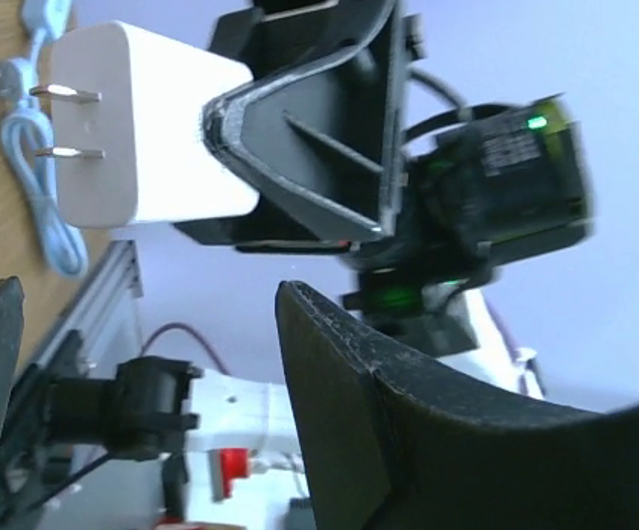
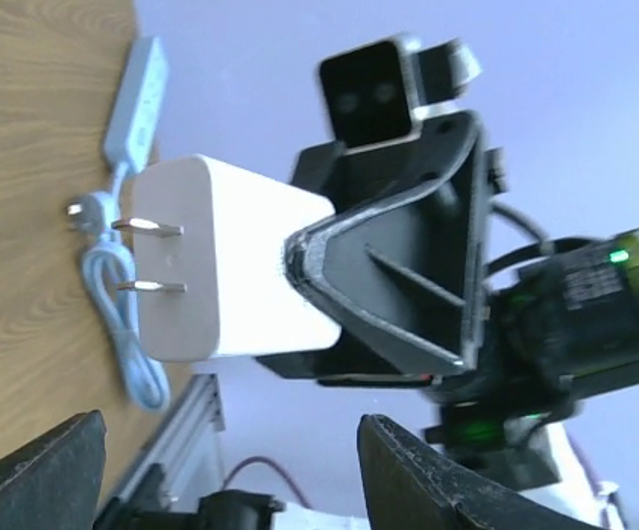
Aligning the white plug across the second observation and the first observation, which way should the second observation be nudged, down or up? up
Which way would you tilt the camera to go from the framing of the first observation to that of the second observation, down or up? up
